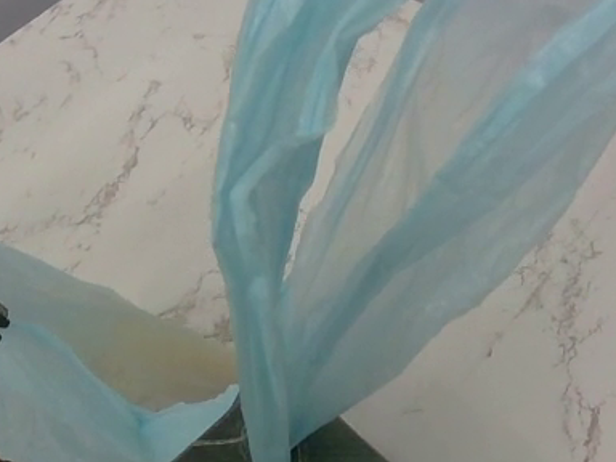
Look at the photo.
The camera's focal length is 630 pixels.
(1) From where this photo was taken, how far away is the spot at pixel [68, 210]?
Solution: 528 mm
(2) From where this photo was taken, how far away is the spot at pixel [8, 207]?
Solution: 536 mm
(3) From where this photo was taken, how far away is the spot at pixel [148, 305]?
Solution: 465 mm
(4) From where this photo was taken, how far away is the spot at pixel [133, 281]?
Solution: 480 mm
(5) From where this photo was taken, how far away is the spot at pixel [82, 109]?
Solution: 597 mm
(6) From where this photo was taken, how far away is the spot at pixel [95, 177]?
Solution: 546 mm
